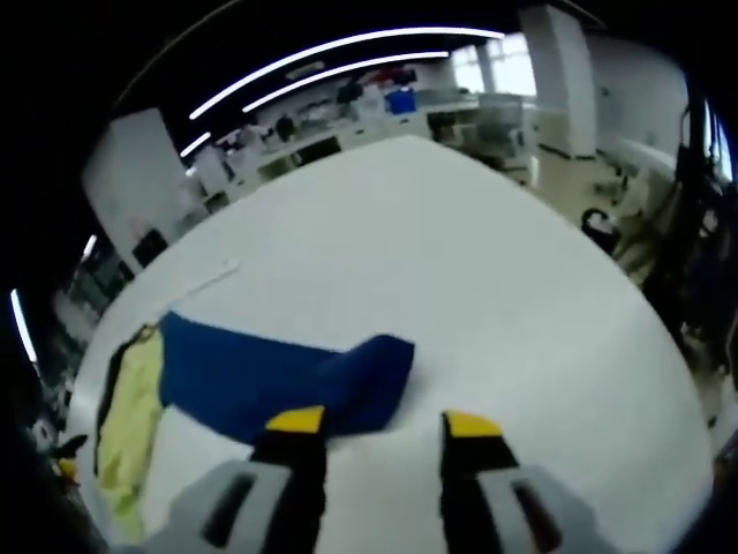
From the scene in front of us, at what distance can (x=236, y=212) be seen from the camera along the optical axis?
638mm

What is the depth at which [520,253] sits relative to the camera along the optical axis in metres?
0.204

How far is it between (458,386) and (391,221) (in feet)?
0.741

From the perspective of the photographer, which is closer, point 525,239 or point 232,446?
point 232,446

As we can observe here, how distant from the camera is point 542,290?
0.554 feet

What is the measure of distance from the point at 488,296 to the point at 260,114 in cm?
637.0

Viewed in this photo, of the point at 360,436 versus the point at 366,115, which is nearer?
the point at 360,436

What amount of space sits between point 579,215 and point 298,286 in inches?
87.13

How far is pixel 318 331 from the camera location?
204mm

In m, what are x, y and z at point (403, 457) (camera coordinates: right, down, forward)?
(0.013, 0.092, 0.119)

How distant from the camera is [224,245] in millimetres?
459

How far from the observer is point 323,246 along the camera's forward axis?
0.304 m

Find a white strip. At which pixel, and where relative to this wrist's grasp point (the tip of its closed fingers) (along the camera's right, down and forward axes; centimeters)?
(202, 279), offset (-35.2, -9.3, 24.5)

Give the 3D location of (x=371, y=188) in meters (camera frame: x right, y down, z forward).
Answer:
(-0.016, -0.199, 0.405)

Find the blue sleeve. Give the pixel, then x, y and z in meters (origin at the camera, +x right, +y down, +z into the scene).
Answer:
[288, 374], at (-0.073, 0.059, 0.176)

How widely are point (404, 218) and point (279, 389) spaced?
242 mm

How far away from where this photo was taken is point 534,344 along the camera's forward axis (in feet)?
0.467

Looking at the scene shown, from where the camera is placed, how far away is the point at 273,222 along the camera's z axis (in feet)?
1.432

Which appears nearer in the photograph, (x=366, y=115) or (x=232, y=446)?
(x=232, y=446)
